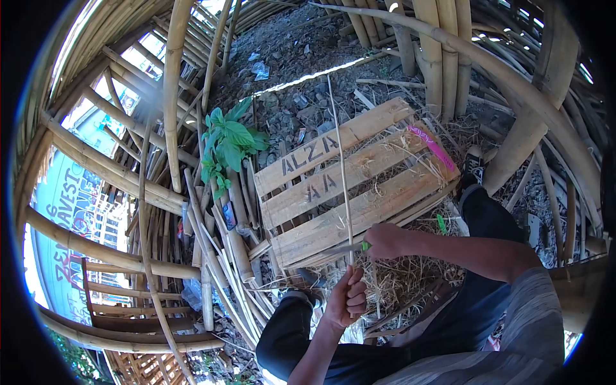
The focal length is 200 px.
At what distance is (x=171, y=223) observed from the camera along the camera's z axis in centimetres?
134.4

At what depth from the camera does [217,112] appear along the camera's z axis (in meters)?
1.041

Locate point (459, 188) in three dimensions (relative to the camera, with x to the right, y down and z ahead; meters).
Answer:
(0.569, -0.003, 0.623)

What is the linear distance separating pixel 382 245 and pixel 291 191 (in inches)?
13.28

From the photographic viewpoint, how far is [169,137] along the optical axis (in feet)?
2.391

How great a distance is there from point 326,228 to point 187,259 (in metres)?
1.371

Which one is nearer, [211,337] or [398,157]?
[398,157]

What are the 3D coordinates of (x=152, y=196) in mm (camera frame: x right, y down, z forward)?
(-1125, 50, 1018)

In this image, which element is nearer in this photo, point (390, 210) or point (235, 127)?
point (390, 210)

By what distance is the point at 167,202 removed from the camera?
1.122 meters

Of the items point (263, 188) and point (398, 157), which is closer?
point (398, 157)

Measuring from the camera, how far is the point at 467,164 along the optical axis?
0.617 metres

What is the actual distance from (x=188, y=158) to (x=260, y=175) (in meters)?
1.271

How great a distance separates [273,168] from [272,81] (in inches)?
50.88

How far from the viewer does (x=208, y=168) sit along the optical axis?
111.1 cm

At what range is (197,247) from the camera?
104.0 cm

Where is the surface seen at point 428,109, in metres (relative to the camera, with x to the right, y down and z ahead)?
(0.565, -0.398, 0.807)

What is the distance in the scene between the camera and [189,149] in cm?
159.2

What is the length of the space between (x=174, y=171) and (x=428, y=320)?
1398mm

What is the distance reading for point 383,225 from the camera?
41.0cm

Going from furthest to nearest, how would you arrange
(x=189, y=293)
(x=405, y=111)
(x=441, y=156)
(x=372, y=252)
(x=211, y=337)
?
(x=189, y=293)
(x=211, y=337)
(x=405, y=111)
(x=441, y=156)
(x=372, y=252)

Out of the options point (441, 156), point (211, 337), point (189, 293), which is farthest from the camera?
point (189, 293)

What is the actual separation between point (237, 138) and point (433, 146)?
3.075ft
